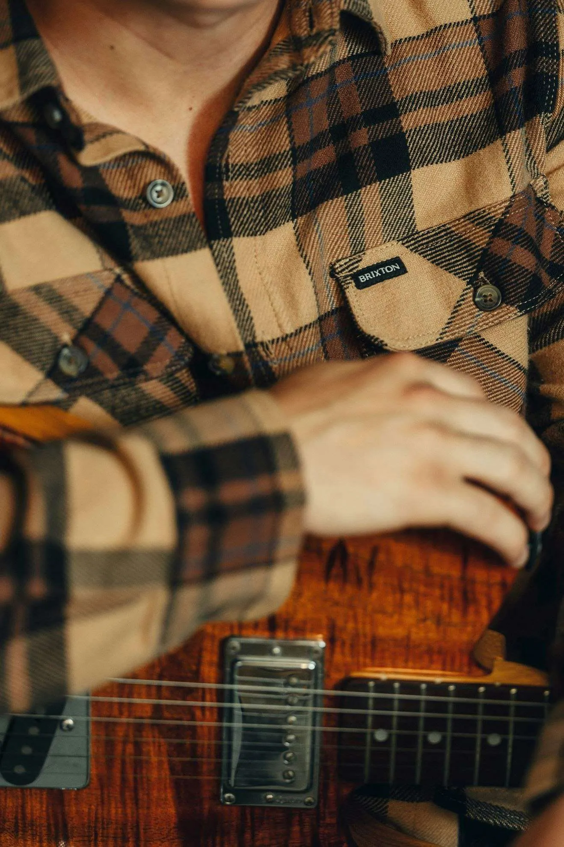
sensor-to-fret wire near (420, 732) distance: 64.2 cm
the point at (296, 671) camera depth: 63.8 cm
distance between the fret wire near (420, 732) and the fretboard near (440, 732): 1.1 cm
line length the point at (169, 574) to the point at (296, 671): 12.7 cm
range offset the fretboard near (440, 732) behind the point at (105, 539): 10.7 cm
